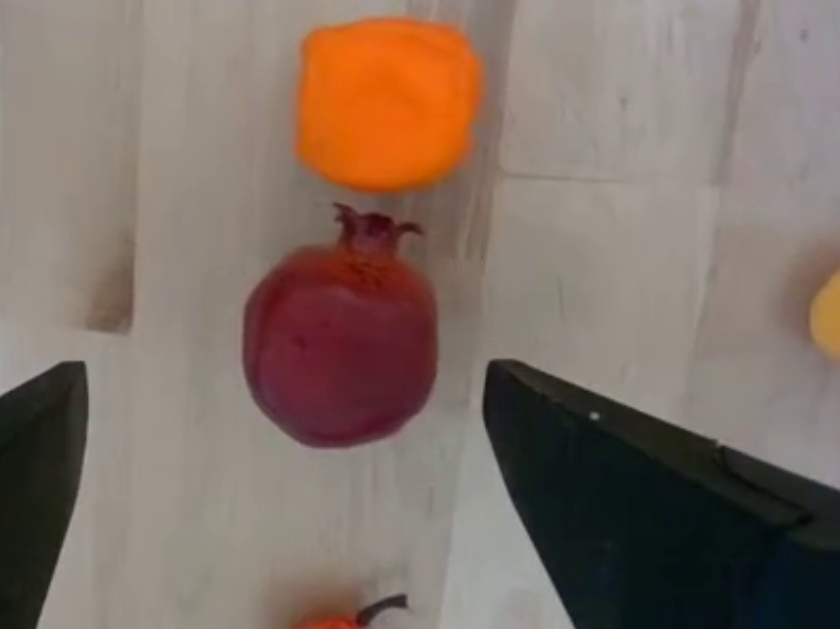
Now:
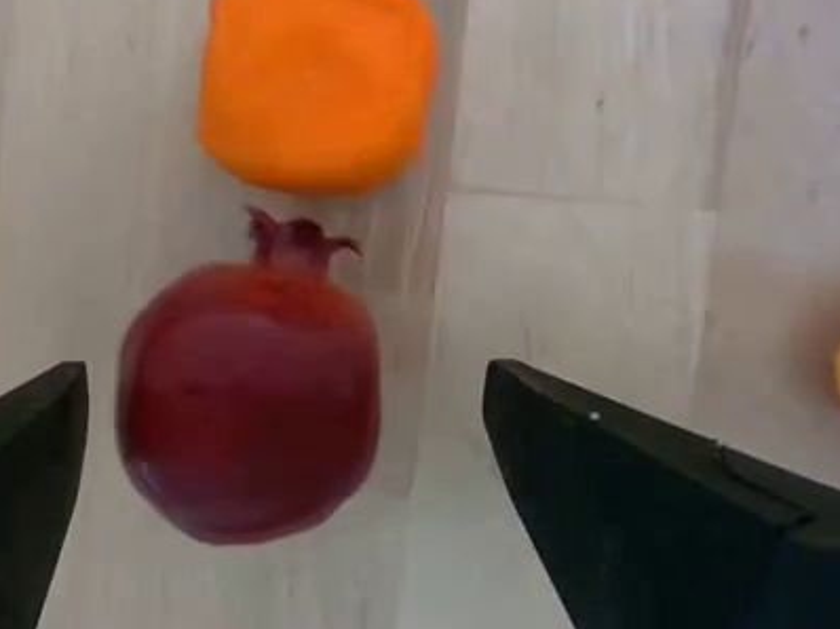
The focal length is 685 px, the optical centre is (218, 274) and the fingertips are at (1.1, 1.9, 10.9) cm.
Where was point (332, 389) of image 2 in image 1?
[400, 343]
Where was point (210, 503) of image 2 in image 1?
[310, 419]
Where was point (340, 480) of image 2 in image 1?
[407, 404]
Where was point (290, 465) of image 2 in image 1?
[369, 394]
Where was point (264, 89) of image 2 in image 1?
[345, 116]
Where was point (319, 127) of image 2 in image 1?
[388, 146]
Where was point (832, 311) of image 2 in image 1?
[818, 264]
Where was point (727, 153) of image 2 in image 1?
[732, 138]
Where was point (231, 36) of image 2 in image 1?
[319, 77]
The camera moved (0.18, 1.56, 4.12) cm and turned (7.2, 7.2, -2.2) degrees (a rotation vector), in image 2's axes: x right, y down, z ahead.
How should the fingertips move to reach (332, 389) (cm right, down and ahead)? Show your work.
In image 1: (400, 343)
Lens distortion: small
With the camera's turn undone = (400, 343) rotated by (-7.2, -7.2, 2.2) degrees = (309, 434)
Shift in y = 434 - 389 = 45 px
Pixels from centre = 434 - 274 = 160 px
Depth = (focal length * move down - pixels from centre * move ahead) / shift = (685 * 1.56 - 160 * 4.12) / 45 = (1068.6 - 659.2) / 45 = 409.4 / 45 = 9.1 cm
Right of the camera = (x - centre x) * depth / focal length = (332 - 218) * 9.1 / 685 = 1.5 cm
Down from the camera = (y - centre y) * depth / focal length = (389 - 274) * 9.1 / 685 = 1.5 cm
From the fingertips = (right, down, depth) - fingertips = (1.5, 1.5, 9.1) - (1.1, 1.9, 10.9) = (0.4, -0.4, -1.8) cm
Between the fingers? yes
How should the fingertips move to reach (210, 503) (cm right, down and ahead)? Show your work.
In image 1: (310, 419)
Lens distortion: small
With the camera's turn undone = (310, 419) rotated by (-7.2, -7.2, 2.2) degrees = (218, 512)
Shift in y = 512 - 503 = 9 px, too small to triangulate
Estimated depth ~ 10.3 cm
Right of the camera = (x - centre x) * depth / focal length = (210 - 218) * 10.3 / 685 = -0.1 cm
Down from the camera = (y - centre y) * depth / focal length = (503 - 274) * 10.3 / 685 = 3.4 cm
From the fingertips = (right, down, depth) - fingertips = (-0.1, 3.4, 10.3) - (1.1, 1.9, 10.9) = (-1.2, 1.5, -0.6) cm
Between the fingers? maybe
